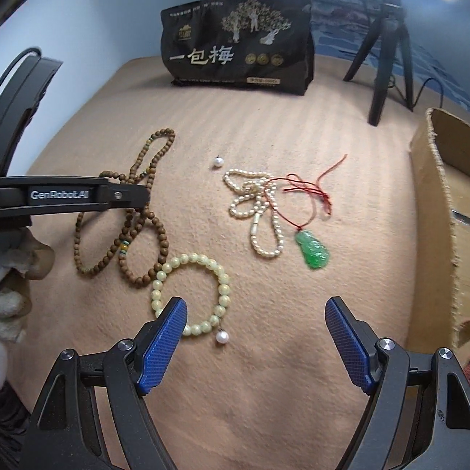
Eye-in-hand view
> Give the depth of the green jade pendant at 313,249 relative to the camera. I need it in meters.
0.157 meters.
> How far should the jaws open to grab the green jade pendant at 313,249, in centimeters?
1.7 centimeters.
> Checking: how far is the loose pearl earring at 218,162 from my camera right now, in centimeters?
19.6 centimeters.
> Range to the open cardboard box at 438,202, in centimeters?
11.4 centimeters.
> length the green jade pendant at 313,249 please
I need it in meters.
0.032 meters.
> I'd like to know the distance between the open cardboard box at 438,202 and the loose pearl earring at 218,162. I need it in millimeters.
186 millimeters.
